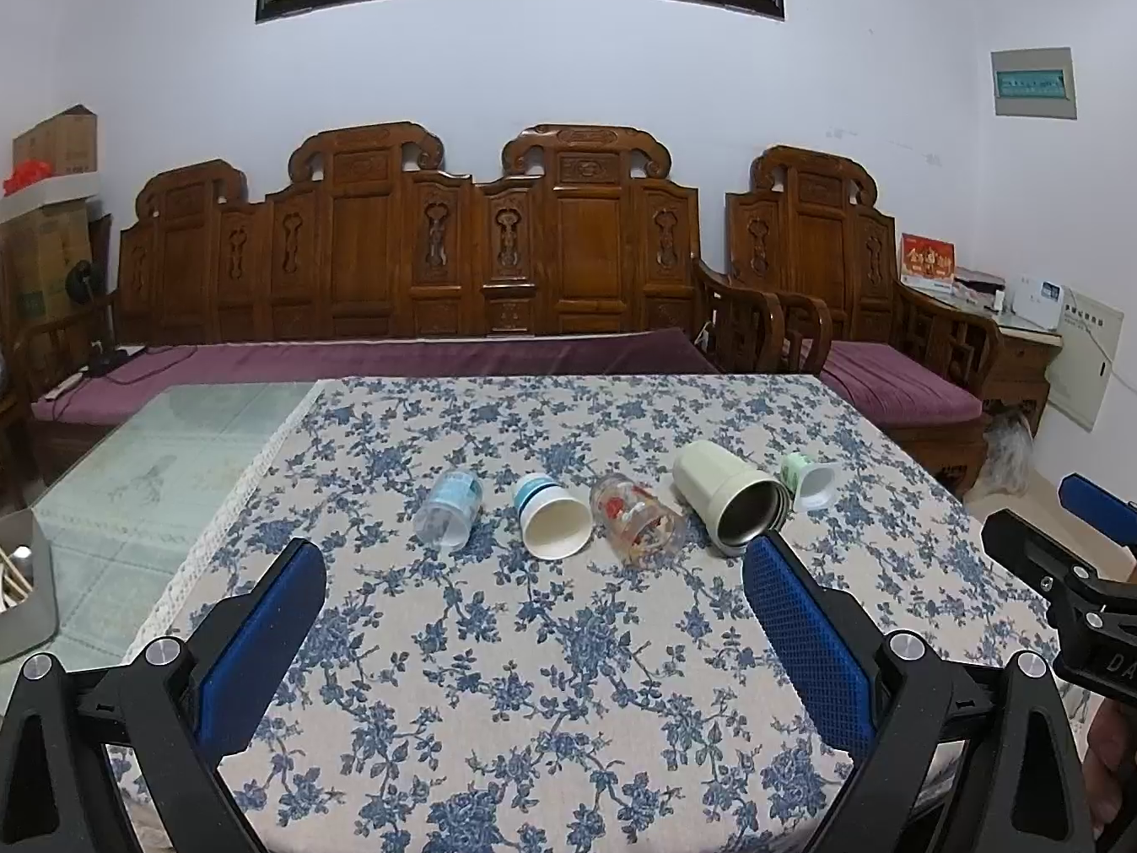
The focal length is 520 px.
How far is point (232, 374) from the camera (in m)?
1.26
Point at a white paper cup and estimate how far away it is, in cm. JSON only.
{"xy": [553, 518], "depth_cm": 49.9}
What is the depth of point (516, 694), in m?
0.36
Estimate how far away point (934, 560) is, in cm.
45.0
